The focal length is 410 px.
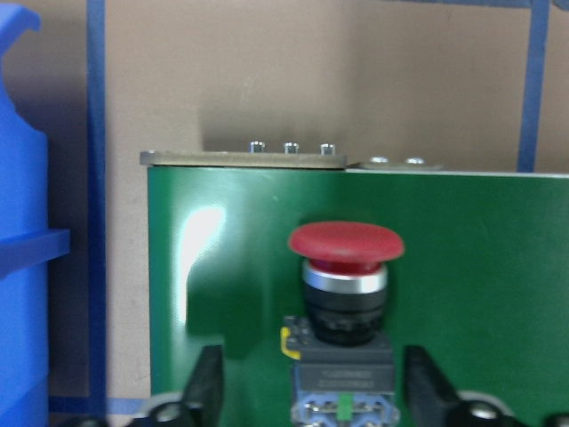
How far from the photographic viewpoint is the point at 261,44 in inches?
8.75

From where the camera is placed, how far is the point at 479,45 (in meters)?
0.224

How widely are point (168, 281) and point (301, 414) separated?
72 mm

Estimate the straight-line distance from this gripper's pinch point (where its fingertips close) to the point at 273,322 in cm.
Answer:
2.4

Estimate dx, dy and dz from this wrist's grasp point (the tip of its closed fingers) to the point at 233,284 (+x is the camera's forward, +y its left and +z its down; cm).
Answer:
(0.4, 3.4, -3.0)

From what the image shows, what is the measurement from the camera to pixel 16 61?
22.1 cm

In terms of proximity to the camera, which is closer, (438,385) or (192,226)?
(438,385)

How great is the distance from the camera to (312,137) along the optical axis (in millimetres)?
227

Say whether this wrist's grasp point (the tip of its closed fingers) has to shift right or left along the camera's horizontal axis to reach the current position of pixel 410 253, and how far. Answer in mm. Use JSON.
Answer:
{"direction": "right", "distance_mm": 37}

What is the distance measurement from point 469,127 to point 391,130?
4.4 cm

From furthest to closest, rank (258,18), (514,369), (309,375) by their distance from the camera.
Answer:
(258,18), (514,369), (309,375)

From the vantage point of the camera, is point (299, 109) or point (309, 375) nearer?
point (309, 375)

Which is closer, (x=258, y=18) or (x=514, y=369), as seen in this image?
(x=514, y=369)

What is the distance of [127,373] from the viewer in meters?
0.239

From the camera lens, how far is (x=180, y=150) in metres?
0.227

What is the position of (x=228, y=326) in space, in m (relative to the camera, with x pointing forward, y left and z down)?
(0.166, 0.023, 0.045)

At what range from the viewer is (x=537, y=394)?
172 millimetres

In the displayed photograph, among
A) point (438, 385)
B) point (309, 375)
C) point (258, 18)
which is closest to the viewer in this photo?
point (438, 385)

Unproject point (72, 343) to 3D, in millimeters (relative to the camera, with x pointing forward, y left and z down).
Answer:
(237, 123, 74)

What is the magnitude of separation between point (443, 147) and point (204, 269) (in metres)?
0.149

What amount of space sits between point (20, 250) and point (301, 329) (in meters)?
0.130

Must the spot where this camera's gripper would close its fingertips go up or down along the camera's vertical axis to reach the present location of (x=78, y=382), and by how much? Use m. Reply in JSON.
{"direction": "down", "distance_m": 0.040}

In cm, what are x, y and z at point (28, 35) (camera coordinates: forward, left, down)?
(21.9, 13.8, -9.6)

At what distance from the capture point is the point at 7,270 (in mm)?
175

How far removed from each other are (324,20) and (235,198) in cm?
12.2

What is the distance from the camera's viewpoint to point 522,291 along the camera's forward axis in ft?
0.550

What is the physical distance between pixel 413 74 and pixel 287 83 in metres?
0.069
